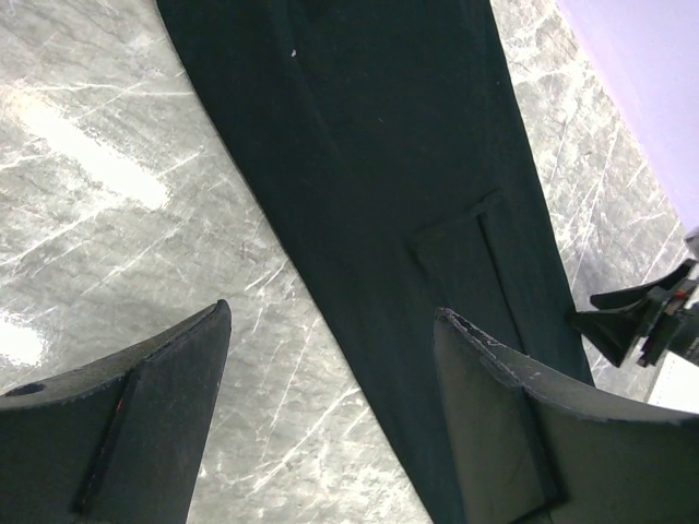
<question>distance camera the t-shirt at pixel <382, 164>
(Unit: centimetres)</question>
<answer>I'd estimate 36.7 centimetres.</answer>
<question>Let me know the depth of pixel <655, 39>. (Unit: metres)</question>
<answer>About 0.464 metres from the camera.</answer>
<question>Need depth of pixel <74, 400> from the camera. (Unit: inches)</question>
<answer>Roughly 2.6 inches from the viewpoint.</answer>
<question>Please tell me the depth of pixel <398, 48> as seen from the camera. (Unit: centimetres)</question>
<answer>36.5 centimetres or so.</answer>
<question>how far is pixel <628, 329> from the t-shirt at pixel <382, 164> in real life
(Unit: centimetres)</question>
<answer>Approximately 31.9 centimetres.</answer>
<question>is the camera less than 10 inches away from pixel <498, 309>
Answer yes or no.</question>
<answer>No.</answer>
